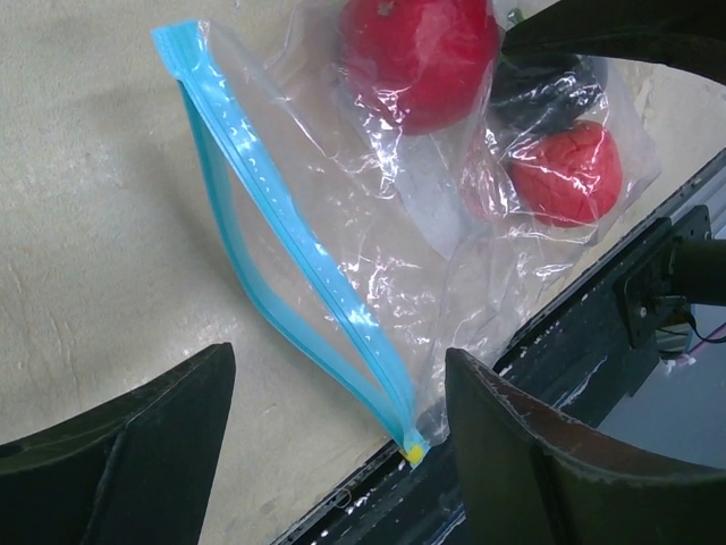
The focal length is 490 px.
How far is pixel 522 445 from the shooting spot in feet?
0.26

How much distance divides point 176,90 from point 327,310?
12.3 cm

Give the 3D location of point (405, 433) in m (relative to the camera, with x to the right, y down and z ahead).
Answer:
(0.023, 0.087, 0.266)

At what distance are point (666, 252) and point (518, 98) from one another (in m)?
0.28

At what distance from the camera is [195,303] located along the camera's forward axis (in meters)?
0.21

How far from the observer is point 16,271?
6.81 inches

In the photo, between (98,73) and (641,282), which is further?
(641,282)

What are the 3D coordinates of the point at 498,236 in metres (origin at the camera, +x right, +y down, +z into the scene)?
(0.090, -0.024, 0.327)

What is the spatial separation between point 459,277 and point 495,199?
5.7cm

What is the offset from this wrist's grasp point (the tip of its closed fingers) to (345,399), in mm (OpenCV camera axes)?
(-2, 43, 117)

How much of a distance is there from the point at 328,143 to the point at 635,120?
34.1cm

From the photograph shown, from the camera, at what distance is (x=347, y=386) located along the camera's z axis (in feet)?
0.84

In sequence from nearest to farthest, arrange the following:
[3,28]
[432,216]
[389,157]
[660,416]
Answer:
[3,28], [389,157], [432,216], [660,416]

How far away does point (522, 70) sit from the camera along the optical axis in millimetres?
282

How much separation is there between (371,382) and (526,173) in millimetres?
166

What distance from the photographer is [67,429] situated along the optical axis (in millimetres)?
82

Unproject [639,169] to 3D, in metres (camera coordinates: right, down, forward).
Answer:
(0.256, -0.095, 0.452)

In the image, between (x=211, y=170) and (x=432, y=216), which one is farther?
(x=432, y=216)

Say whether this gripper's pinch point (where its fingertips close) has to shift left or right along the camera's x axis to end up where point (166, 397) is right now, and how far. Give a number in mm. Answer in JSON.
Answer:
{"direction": "left", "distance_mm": 32}

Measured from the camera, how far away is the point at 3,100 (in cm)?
16.8

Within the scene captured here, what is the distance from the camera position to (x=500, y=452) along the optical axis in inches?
3.48

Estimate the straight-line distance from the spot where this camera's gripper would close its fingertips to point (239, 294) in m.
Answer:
0.09

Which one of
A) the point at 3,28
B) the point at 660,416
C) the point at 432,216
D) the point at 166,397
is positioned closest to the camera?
the point at 166,397

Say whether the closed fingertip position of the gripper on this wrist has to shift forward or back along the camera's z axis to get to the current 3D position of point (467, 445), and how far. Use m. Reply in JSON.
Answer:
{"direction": "back", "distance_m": 0.035}

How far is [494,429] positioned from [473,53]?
174 millimetres

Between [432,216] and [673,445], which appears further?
[673,445]

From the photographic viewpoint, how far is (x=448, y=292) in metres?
0.30
